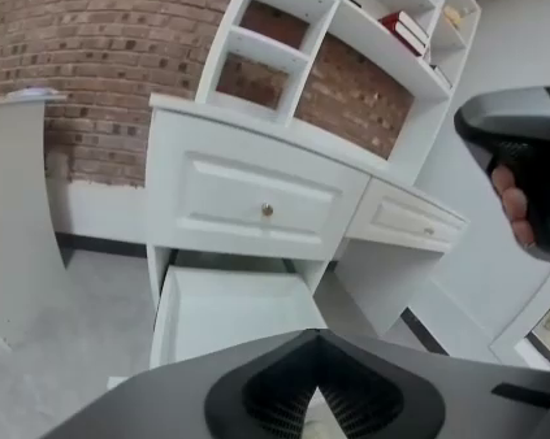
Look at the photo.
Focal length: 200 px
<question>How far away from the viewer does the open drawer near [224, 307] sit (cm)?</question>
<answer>46.3</answer>
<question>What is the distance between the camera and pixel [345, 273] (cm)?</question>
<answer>125.2</answer>
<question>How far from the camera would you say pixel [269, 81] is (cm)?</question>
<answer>77.3</answer>
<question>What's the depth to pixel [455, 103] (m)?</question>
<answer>0.828</answer>
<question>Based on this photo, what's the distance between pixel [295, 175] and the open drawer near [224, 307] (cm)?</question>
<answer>35.9</answer>
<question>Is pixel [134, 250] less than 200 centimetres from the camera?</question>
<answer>Yes</answer>
